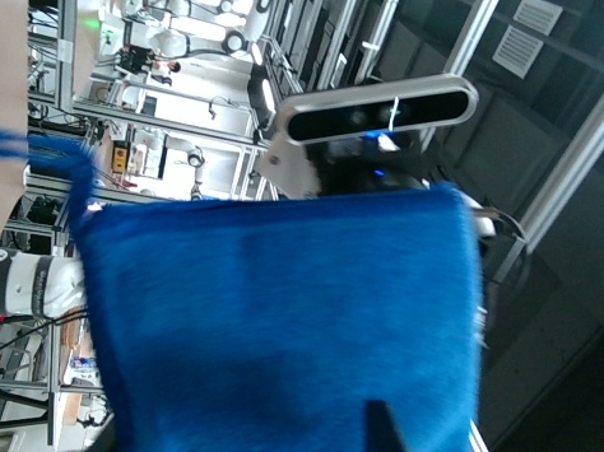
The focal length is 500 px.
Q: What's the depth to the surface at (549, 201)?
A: 975 mm
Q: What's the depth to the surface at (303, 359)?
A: 141 mm
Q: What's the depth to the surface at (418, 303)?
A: 155 mm
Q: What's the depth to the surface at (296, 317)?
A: 139 mm
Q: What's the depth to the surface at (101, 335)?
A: 121 mm
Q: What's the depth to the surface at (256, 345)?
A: 135 mm
